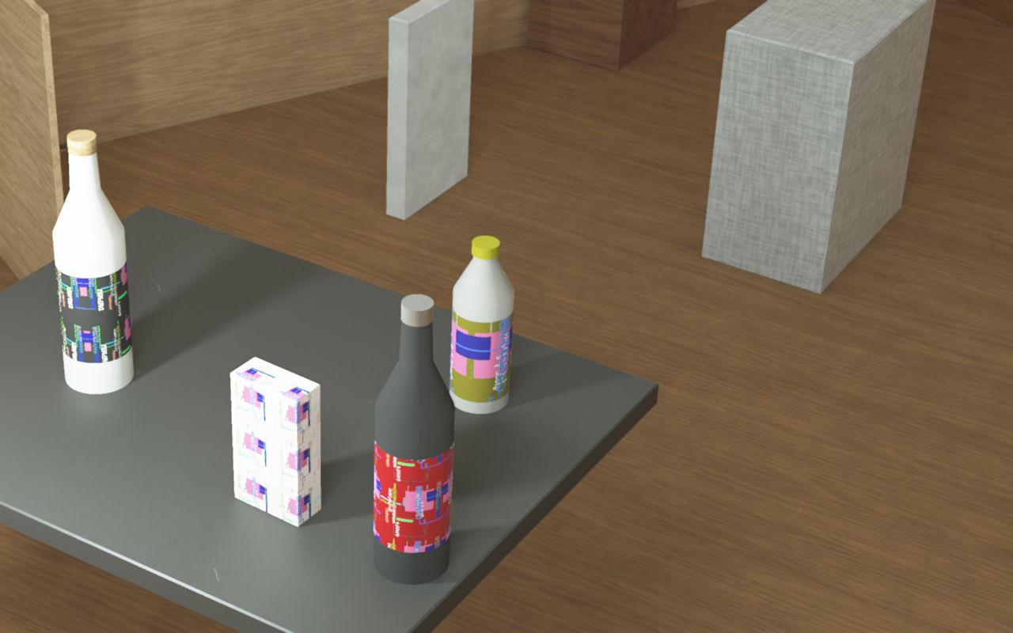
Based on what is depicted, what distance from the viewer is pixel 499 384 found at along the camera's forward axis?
2175 mm

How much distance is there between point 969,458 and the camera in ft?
11.452

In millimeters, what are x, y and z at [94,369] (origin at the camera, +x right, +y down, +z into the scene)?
(-457, 58, 2170)

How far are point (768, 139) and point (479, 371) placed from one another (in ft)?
6.044

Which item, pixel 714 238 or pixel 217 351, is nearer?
pixel 217 351

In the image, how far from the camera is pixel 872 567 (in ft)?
10.530

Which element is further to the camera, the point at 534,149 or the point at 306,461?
the point at 534,149

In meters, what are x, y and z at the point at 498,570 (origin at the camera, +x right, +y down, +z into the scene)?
(-0.012, 0.410, 3.161)

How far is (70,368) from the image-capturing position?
85.85 inches

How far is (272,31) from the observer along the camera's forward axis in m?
4.533

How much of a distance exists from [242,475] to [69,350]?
0.962 feet

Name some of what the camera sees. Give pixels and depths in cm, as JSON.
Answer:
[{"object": "box", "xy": [276, 441], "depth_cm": 195.8}]

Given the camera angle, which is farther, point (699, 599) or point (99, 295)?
point (699, 599)

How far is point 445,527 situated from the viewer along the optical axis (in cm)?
191.1

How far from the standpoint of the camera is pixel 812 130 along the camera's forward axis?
3807 mm

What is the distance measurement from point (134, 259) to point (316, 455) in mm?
579

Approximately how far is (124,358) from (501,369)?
16.59 inches

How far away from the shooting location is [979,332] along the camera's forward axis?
152.17 inches
